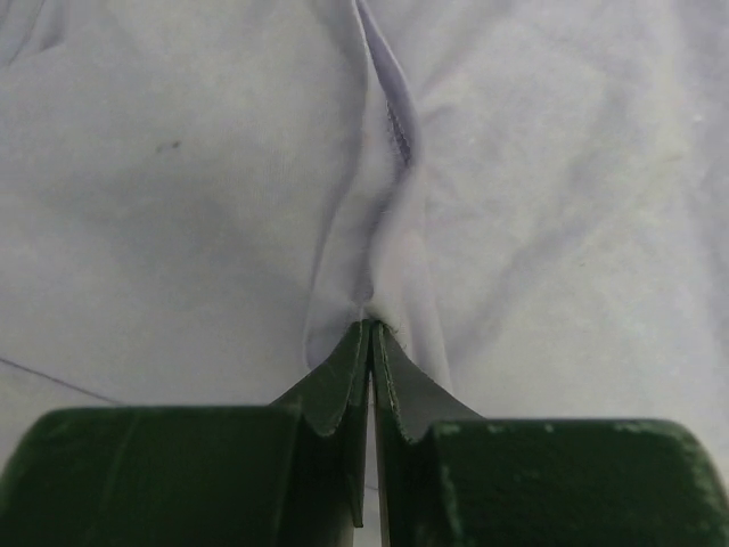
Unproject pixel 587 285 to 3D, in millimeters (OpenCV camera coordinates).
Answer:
(83, 2, 174)

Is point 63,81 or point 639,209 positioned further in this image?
point 639,209

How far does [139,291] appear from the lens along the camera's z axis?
0.15 metres

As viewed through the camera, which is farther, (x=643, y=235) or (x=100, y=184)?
(x=643, y=235)

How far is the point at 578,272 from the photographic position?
0.17m

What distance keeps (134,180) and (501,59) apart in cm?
13.5

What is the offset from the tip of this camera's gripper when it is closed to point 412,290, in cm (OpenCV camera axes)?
(1.6, -1.4, 1.5)

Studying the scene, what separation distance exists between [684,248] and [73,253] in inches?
8.94

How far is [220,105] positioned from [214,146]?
14 millimetres

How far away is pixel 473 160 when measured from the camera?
0.532 ft

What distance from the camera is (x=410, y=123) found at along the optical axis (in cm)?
15.8

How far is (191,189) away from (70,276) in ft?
0.17

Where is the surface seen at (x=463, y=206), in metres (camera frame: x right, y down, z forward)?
(0.033, -0.027, 0.164)

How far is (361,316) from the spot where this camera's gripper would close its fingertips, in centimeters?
1.1

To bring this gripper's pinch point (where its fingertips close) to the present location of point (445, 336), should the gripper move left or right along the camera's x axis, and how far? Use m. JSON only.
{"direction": "right", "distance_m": 0.029}

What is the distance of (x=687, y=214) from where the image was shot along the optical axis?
175 millimetres

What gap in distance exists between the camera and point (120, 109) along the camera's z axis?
14.6 centimetres

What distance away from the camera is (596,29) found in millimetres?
162

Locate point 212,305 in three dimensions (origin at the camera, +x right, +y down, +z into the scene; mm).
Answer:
(-57, 9, 158)

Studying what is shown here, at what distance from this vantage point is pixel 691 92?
0.17m

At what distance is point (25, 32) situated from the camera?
13.7 centimetres

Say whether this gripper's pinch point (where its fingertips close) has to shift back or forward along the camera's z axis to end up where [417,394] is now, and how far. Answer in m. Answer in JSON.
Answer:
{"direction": "back", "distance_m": 0.063}

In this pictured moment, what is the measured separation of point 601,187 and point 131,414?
0.18 metres

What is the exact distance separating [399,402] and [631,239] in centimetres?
13.8

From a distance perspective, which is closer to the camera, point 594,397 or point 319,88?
point 319,88
